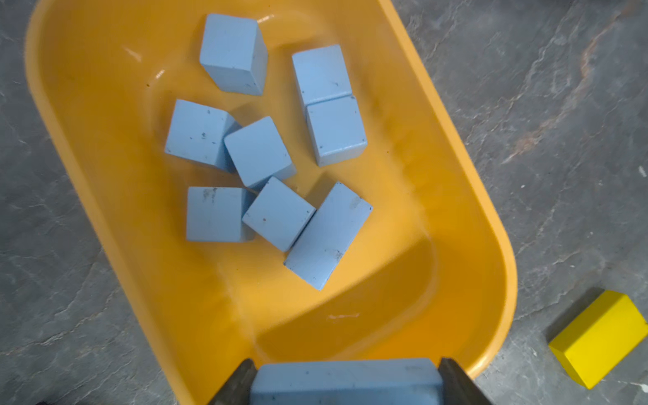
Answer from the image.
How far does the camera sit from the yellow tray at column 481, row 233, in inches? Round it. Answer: I'd say 6 in.
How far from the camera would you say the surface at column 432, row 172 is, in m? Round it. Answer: Its depth is about 0.16 m.
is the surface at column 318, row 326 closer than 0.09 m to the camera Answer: no
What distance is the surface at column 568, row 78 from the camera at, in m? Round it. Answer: The depth is 0.20 m.
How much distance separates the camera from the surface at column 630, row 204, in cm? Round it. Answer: Close to 19 cm.
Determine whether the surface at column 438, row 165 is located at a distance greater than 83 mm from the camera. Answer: yes
